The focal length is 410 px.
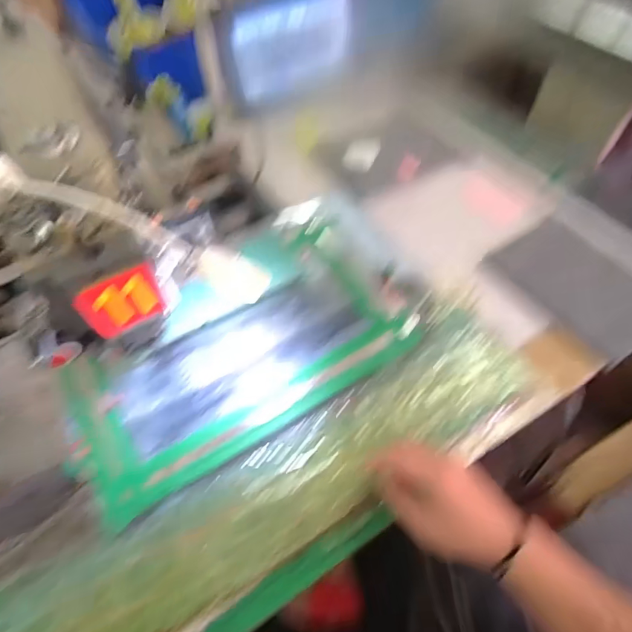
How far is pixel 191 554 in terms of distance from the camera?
0.441 meters

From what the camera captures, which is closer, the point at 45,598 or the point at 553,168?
the point at 45,598

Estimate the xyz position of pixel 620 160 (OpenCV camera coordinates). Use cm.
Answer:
(98.8, -50.3, 134.5)

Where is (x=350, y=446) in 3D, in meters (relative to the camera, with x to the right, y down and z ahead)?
(0.041, 0.155, 0.490)

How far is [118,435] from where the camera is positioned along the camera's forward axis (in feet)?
1.671

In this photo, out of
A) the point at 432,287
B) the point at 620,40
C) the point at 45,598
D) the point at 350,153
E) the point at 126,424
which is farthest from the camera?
the point at 620,40

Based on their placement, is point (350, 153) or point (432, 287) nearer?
point (432, 287)

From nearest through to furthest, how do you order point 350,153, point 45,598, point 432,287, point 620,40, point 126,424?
point 45,598 < point 126,424 < point 432,287 < point 350,153 < point 620,40

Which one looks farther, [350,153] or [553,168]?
[553,168]

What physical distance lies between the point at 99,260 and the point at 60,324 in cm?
8.6

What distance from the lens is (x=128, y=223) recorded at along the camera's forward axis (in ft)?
1.261

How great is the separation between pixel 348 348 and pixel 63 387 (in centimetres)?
37.8

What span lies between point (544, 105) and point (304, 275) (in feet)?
3.797

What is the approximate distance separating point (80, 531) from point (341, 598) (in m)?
0.347

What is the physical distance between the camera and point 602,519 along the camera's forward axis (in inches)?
30.04

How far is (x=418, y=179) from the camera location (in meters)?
0.714

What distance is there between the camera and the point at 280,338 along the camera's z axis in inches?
22.60

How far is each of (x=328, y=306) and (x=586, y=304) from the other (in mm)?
360

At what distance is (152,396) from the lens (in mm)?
539

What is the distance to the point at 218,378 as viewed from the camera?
554 millimetres

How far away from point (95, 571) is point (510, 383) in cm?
51.9

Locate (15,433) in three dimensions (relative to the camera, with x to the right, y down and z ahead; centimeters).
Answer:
(-37.3, 14.6, 51.2)

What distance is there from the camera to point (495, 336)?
0.560 m
